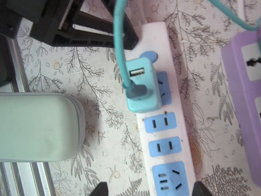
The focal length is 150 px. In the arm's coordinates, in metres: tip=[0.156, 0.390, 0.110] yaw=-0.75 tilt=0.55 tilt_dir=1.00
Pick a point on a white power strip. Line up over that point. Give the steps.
White power strip: pixel (159, 36)
Where the gripper would land: (156, 159)
Offset right in the image ≈ 0.005 m
Offset up in the image ≈ 0.124 m
Image right, in the arm's axes = (cos(yaw), sin(yaw)) = (cos(-0.75), sin(-0.75)) = (0.732, -0.682)
Image up, in the arm's axes = (-sin(yaw), cos(yaw)) = (0.682, 0.732)
Move = offset right · image right + offset up · image up = 0.005 · (0.732, -0.682) + 0.124 · (0.682, 0.732) = (0.088, 0.087) m
Target = tip + move = (0.156, 0.390) + (0.088, 0.087) = (0.244, 0.477) m
Length of the move = √(0.088² + 0.087²) = 0.124 m
Lined up already (within 0.02 m)? 0.124 ≥ 0.02, so no
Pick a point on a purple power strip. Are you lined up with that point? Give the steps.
Purple power strip: pixel (242, 89)
Where the gripper would land: (156, 159)
Offset right in the image ≈ 0.088 m
Offset up in the image ≈ 0.068 m
Image right, in the arm's axes = (cos(yaw), sin(yaw)) = (cos(-0.75), sin(-0.75)) = (0.732, -0.682)
Image up, in the arm's axes = (-sin(yaw), cos(yaw)) = (0.682, 0.732)
Move = offset right · image right + offset up · image up = 0.088 · (0.732, -0.682) + 0.068 · (0.682, 0.732) = (0.111, -0.010) m
Target = tip + move = (0.156, 0.390) + (0.111, -0.010) = (0.267, 0.380) m
Length of the move = √(0.111² + (-0.010)²) = 0.111 m
Lined up (within 0.02 m)? 0.111 ≥ 0.02, so no
